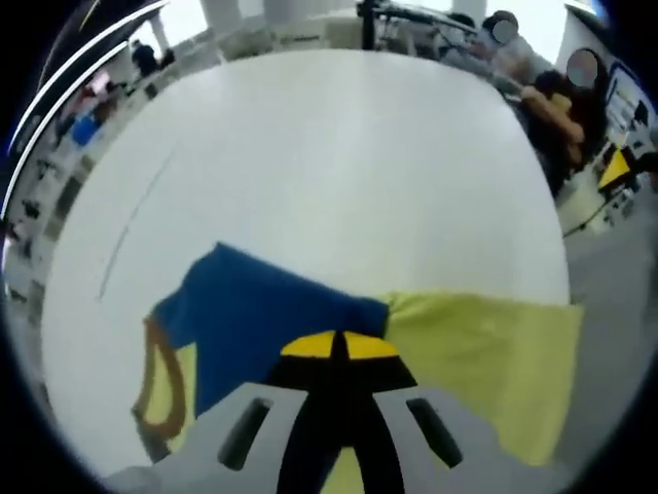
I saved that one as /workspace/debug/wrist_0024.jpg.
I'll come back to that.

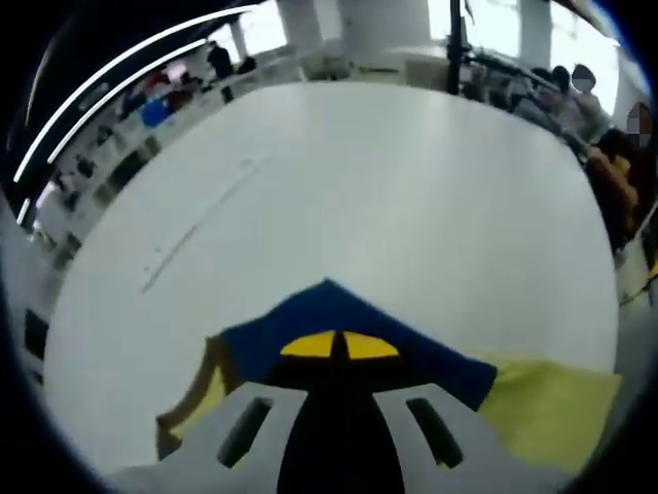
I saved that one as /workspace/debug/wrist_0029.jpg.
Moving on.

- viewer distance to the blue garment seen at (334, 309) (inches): 6.2
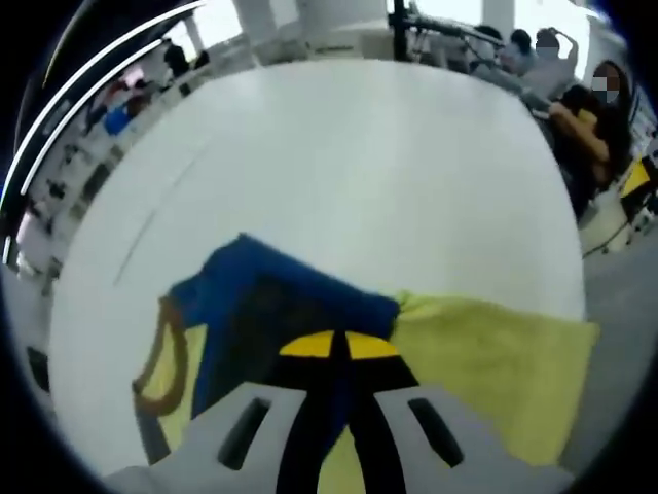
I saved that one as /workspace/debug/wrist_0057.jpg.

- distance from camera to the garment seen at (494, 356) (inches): 4.5
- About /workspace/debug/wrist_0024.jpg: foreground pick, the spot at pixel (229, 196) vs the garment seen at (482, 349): garment seen at (482, 349)
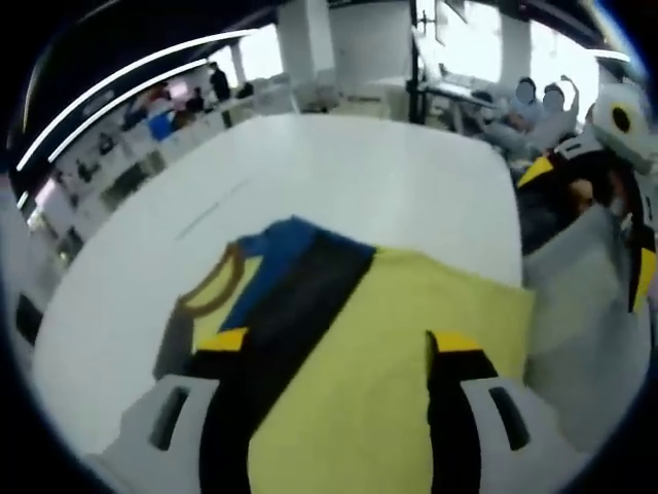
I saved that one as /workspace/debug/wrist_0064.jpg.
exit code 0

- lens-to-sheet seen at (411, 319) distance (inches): 8.7
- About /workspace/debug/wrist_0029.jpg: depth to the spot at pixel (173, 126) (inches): 52.0
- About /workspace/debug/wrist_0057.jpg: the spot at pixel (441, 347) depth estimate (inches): 5.0
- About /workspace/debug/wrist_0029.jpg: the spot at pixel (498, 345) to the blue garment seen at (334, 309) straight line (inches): 5.3
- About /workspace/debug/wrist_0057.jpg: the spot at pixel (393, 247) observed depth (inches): 6.9
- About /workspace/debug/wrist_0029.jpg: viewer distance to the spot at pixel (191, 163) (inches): 15.3
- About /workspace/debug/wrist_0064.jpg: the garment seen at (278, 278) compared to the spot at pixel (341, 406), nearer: spot at pixel (341, 406)
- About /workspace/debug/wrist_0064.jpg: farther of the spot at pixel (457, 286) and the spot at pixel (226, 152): spot at pixel (226, 152)
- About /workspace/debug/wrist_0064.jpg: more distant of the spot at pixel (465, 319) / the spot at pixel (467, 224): spot at pixel (467, 224)
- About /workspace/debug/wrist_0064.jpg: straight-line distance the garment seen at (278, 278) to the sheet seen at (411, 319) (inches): 6.6
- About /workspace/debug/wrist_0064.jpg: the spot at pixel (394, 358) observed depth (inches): 7.6
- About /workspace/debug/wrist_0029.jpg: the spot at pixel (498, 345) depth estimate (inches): 4.8
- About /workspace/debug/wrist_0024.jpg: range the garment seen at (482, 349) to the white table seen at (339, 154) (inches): 9.0
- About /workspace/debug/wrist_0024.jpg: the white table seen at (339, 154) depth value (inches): 8.7
